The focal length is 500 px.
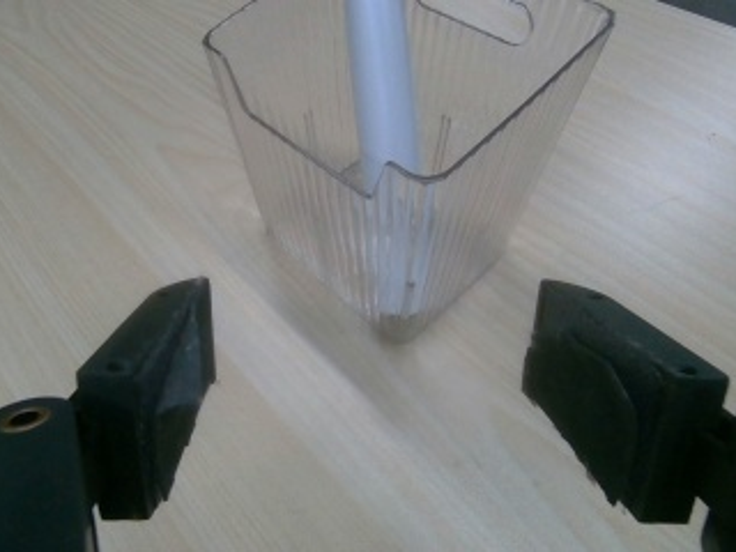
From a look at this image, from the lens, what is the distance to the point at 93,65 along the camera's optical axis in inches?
13.76

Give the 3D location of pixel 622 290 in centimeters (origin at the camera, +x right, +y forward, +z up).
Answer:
(11.9, 24.5, -0.7)

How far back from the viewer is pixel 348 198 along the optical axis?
0.551 feet

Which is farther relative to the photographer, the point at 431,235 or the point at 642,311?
the point at 642,311

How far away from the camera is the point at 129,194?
0.906 feet

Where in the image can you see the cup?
(415, 162)

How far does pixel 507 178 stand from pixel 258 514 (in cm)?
15.2

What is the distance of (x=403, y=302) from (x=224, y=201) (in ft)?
0.434

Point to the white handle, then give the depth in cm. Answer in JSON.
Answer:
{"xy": [382, 79], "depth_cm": 18.4}

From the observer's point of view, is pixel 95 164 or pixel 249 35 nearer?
pixel 249 35

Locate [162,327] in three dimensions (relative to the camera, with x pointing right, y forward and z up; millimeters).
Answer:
(-32, 76, -8)

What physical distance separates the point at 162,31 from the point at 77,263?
0.740ft

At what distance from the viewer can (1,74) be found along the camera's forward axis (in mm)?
343

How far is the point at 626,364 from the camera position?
0.252ft

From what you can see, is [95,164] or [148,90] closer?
[95,164]

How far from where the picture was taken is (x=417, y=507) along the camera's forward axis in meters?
0.188

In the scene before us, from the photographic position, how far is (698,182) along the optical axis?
28.7 centimetres

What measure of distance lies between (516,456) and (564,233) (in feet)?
0.395

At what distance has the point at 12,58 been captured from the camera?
0.356m
